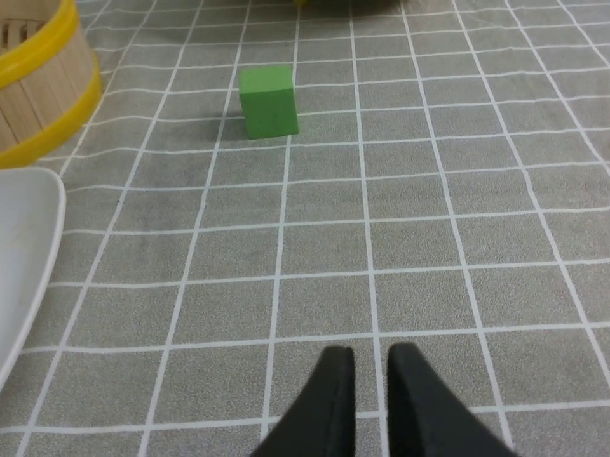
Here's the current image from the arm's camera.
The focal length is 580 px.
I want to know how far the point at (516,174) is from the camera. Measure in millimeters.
Approximately 331 mm
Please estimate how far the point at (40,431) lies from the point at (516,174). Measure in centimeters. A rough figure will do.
Approximately 27 cm
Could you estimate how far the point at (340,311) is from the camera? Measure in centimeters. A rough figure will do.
Approximately 27 cm
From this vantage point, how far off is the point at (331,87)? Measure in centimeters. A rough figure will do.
Approximately 43 cm
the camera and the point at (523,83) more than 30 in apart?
No
